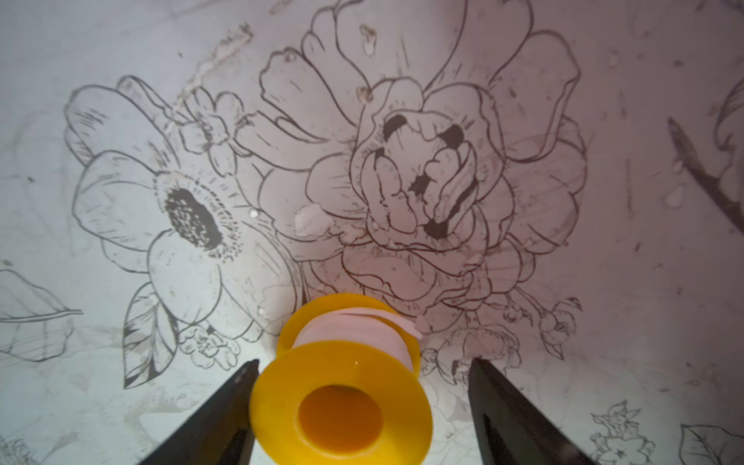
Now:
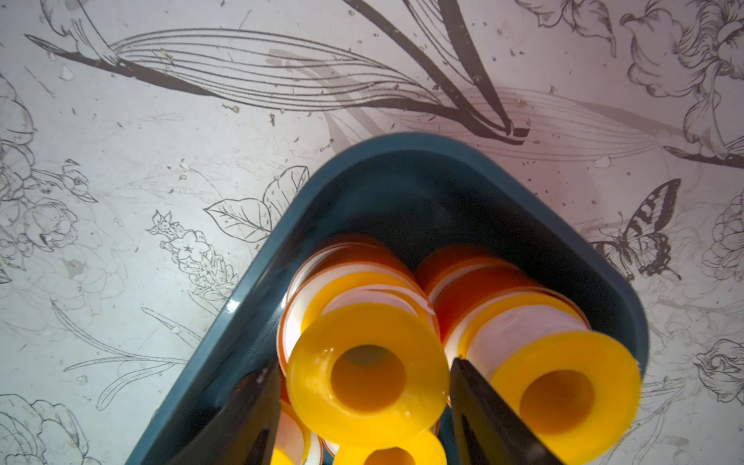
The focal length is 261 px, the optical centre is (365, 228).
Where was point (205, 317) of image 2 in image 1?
out of view
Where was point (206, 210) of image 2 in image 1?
[682, 427]
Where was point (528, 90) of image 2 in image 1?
out of view
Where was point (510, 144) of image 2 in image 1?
out of view
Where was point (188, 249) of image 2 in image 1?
[621, 454]
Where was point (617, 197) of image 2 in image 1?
out of view
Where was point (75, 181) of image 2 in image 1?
[559, 325]
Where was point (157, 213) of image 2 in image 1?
[623, 404]
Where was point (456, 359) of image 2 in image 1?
moved
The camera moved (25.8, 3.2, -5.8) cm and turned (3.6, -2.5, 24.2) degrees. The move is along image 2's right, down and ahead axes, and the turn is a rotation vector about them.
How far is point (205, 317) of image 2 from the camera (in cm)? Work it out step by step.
Same point in image 1: out of view, so can't triangulate
Depth ~ 17.2 cm
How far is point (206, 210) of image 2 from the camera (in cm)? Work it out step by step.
Same point in image 1: (682, 427)
Lens distortion: small, but non-square pixels can throw off triangulation
Depth ~ 15.9 cm
